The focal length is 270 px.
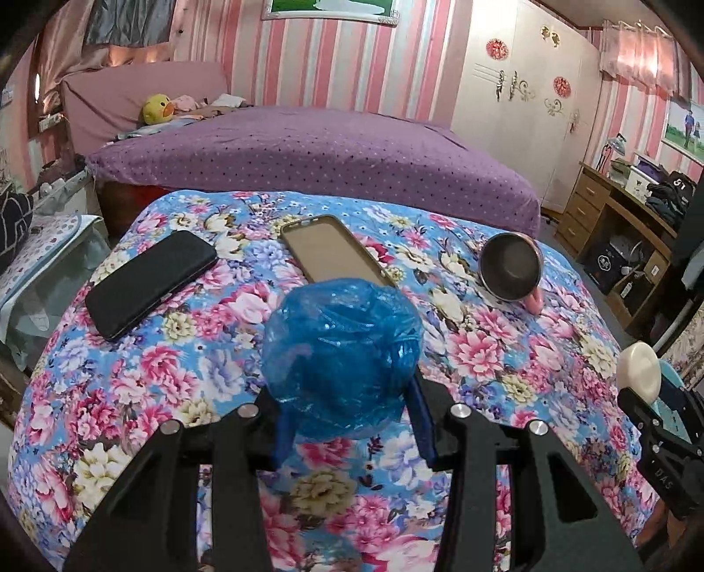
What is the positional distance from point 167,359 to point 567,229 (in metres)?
2.579

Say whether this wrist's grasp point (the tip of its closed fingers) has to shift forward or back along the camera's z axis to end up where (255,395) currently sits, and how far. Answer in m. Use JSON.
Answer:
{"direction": "forward", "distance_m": 0.042}

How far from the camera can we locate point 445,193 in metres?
0.889

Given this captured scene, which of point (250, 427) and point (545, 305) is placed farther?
point (545, 305)

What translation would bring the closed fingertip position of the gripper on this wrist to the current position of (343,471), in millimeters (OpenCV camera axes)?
(-6, 79, 11)

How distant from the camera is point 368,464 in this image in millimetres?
146

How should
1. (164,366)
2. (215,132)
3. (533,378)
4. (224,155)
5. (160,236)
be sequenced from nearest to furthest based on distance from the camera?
1. (164,366)
2. (533,378)
3. (160,236)
4. (224,155)
5. (215,132)

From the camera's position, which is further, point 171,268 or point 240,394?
point 171,268

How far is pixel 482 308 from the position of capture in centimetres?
26.9

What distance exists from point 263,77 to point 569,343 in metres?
3.104

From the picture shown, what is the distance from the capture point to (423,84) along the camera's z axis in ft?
6.869

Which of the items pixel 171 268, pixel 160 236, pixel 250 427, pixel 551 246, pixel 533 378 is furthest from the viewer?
pixel 551 246

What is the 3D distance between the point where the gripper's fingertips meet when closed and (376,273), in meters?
0.165

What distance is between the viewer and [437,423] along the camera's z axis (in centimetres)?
7.2

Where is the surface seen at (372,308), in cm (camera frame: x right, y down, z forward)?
(0.7, 0.7, 9.7)

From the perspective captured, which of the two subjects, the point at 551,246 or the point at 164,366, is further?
the point at 551,246

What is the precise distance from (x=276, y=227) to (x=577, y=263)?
2270mm

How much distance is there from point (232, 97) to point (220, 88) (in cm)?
20.7

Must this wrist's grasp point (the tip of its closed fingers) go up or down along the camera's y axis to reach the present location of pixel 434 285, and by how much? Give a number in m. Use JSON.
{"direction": "up", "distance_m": 0.039}

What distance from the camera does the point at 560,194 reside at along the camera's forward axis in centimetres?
209.5

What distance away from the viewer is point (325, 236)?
318 mm

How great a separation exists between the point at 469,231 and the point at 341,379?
14.07 inches

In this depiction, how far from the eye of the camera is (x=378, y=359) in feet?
0.288

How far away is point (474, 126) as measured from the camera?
1.835 metres

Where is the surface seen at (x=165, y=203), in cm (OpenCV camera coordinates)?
(-29.8, -13.6, 34.2)

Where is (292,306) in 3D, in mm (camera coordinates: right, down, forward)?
(-22, 6, 97)

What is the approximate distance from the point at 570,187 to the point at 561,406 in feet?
9.955
